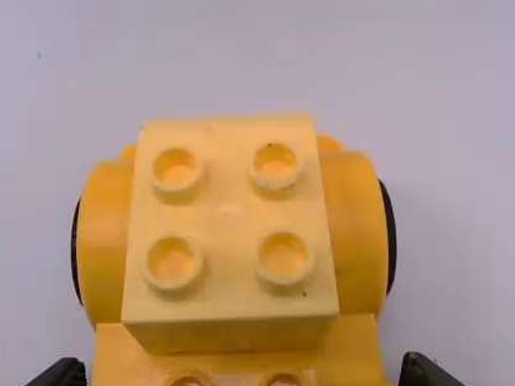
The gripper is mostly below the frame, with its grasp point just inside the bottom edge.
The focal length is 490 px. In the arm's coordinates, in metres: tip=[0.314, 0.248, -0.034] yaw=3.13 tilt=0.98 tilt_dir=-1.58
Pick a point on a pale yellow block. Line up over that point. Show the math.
Pale yellow block: at (231, 189)
Where the gripper would land: (241, 384)
Error right in the image ≈ 0.000 m
Error up in the image ≈ 0.022 m
Image right, in the arm's axes = (cos(yaw), sin(yaw)) = (cos(3.13), sin(3.13)) = (-1.000, 0.012)
Image up, in the arm's axes = (-sin(yaw), cos(yaw)) = (-0.012, -1.000)
Move = error right · image right + error up · image up = 0.000 · (-1.000, 0.012) + 0.022 · (-0.012, -1.000) = (0.000, -0.022) m
New position = tip + move = (0.314, 0.248) + (0.000, -0.022) = (0.314, 0.226) m
Length of the move = √(0.000² + (-0.022)²) = 0.022 m
Already lined up (within 0.02 m)? 0.022 ≥ 0.02, so no
